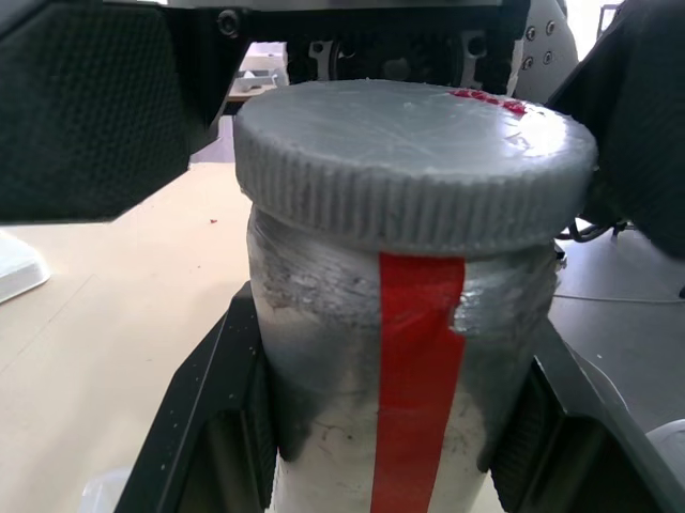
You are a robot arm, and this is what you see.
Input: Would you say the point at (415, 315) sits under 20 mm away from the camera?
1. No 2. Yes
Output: 1. No
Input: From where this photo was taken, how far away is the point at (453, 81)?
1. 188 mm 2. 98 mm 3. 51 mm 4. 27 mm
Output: 2. 98 mm
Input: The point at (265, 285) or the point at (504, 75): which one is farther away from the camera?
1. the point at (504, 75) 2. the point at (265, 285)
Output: 1. the point at (504, 75)
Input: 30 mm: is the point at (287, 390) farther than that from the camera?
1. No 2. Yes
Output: 2. Yes
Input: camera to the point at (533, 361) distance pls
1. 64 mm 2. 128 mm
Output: 1. 64 mm
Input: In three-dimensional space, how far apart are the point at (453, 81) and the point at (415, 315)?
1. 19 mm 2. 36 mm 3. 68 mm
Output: 3. 68 mm
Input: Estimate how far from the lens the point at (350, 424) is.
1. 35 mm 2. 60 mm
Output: 2. 60 mm
